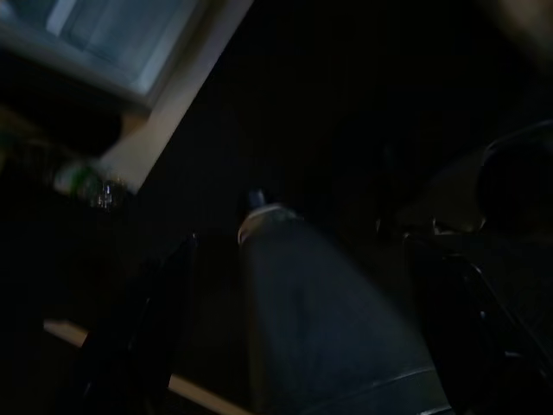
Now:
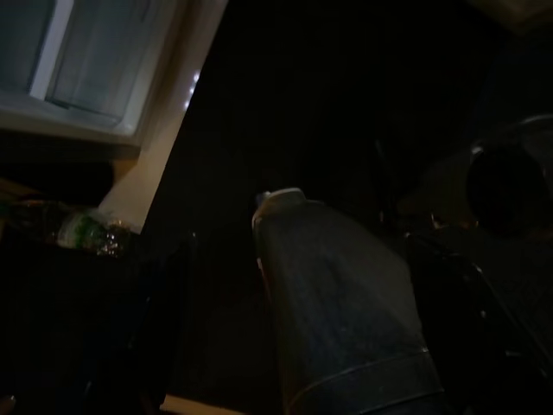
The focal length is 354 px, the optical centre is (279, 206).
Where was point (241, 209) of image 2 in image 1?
[239, 189]
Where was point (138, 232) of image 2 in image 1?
[134, 192]
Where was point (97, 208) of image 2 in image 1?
[98, 160]
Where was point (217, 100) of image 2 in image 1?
[235, 78]
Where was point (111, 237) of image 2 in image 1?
[107, 191]
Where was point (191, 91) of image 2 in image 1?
[211, 65]
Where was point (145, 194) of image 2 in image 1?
[148, 157]
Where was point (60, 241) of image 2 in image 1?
[56, 185]
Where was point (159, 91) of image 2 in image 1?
[181, 58]
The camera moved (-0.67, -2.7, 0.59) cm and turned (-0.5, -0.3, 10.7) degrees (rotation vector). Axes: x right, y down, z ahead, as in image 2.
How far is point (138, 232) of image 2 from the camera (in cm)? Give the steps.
Match in image 1: (134, 192)
Lens distortion: small
Corrected for the turn = (134, 192) rotated by (0.5, 0.3, -10.7) degrees = (136, 216)
Parallax in y = 216 − 232 = -16 px
Pixels from centre = 216 − 206 = 10 px
Depth = (focal length × move down − pixels from centre × move ahead) / parallax = (354 × (-2.7) − 10 × 0.59) / (-16) = (-955.8 − 5.9) / (-16) = -961.7 / (-16) = 60.1 cm
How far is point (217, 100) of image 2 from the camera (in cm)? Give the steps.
Match in image 1: (235, 78)
Lens distortion: small
Corrected for the turn = (235, 78) rotated by (0.5, 0.3, -10.7) degrees = (213, 85)
Parallax in y = 85 − 100 = -15 px
Pixels from centre = 85 − 206 = -121 px
Depth = (focal length × move down − pixels from centre × move ahead) / parallax = (354 × (-2.7) − (-121) × 0.59) / (-15) = (-955.8 − (-71.39)) / (-15) = -884.41 / (-15) = 59.0 cm
